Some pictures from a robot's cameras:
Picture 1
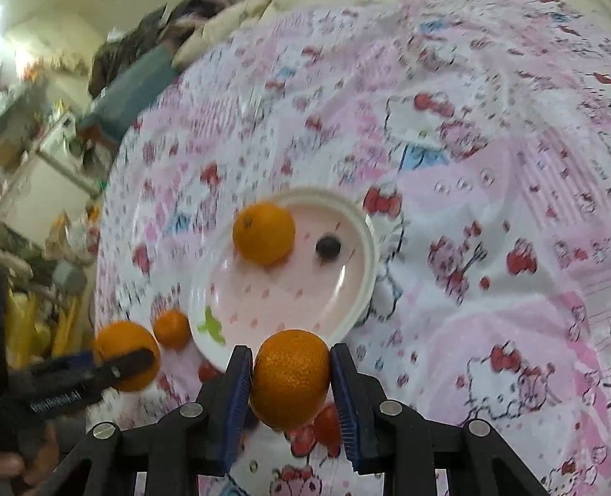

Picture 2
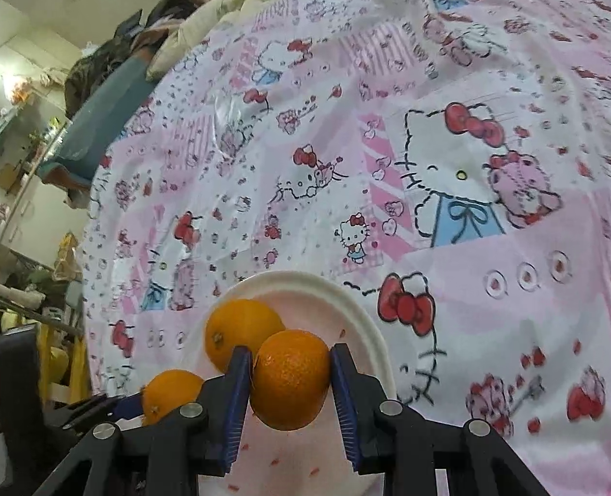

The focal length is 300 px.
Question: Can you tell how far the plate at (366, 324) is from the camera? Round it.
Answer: Around 7 inches.

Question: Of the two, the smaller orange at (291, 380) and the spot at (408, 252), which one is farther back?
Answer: The spot at (408, 252) is deeper.

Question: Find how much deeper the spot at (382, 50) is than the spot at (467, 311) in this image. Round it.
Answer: Depth difference is 5 inches.

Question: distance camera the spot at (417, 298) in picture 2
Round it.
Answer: Roughly 7 inches.

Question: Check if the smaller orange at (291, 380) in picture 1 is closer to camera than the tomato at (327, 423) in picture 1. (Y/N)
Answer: Y

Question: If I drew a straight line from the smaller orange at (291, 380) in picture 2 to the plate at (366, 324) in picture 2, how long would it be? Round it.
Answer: Around 3 inches.

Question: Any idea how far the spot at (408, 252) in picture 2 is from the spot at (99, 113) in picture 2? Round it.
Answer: Around 25 inches, point to point.

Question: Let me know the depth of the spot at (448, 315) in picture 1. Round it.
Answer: 8 inches from the camera.

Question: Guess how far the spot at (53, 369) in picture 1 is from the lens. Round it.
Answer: 7 inches, roughly.

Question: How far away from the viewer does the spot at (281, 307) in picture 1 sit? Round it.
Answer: Maybe 11 inches.

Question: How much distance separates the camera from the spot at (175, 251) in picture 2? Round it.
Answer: It's roughly 13 inches from the lens.

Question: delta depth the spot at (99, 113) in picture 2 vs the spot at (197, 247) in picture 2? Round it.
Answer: by 6 inches

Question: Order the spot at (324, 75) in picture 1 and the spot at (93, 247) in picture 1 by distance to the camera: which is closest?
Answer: Looks like the spot at (324, 75) in picture 1.

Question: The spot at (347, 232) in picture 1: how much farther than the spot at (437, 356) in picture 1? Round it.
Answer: Something like 3 inches.

